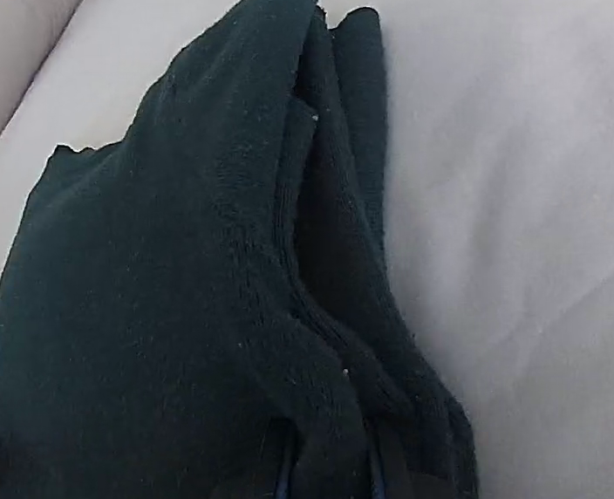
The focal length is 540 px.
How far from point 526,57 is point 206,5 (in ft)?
1.315

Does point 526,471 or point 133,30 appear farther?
point 133,30

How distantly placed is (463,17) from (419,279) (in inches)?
5.70

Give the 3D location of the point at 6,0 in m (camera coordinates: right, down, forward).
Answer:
(-0.818, -0.694, 1.192)

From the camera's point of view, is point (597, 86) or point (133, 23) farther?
point (133, 23)

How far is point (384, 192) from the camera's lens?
0.744ft

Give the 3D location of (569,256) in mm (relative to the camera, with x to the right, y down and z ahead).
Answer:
(86, 1, 161)

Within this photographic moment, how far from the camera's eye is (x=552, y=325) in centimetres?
15.6

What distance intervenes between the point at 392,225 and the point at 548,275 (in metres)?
0.072

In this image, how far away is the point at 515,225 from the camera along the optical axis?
181mm

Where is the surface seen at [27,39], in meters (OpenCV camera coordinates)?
(-0.746, -0.573, 1.227)

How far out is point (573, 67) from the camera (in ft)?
0.623

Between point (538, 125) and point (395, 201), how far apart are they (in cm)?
6.7

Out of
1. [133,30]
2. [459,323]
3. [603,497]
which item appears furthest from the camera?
[133,30]

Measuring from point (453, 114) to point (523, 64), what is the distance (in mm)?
39

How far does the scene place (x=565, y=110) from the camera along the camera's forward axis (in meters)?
0.184

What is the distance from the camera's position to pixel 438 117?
0.230m

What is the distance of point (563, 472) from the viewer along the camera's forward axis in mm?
133

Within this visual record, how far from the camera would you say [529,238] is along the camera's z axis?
0.174m

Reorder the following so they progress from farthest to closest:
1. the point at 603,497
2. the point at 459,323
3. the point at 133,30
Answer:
the point at 133,30, the point at 459,323, the point at 603,497

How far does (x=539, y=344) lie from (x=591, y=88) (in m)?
0.102

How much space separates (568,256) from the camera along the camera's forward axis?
0.162m

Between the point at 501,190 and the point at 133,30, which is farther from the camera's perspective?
the point at 133,30
